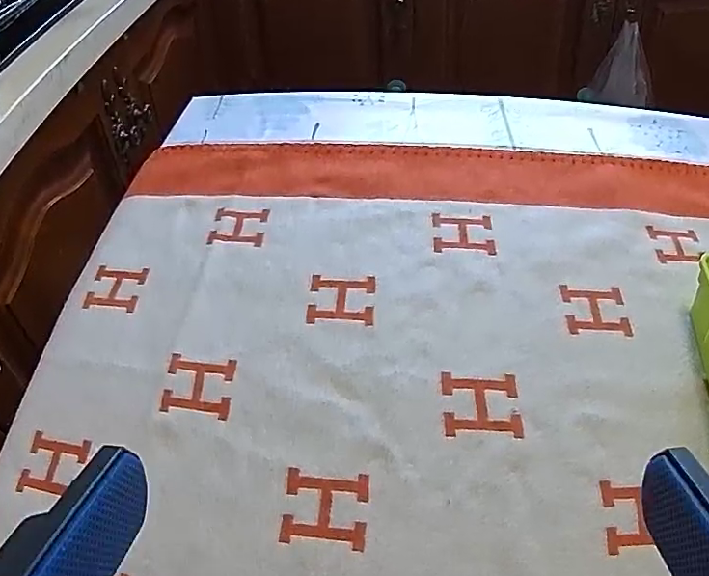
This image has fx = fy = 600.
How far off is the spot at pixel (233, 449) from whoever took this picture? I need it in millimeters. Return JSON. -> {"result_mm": 333}
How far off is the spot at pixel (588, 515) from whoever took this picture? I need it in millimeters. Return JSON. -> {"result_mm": 288}
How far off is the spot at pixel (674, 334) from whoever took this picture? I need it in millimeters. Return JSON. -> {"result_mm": 365}
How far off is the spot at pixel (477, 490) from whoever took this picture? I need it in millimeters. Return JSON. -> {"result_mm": 306}
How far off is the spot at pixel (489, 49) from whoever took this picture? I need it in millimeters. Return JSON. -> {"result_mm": 1003}
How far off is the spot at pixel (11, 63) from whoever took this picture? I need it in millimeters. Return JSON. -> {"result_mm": 537}
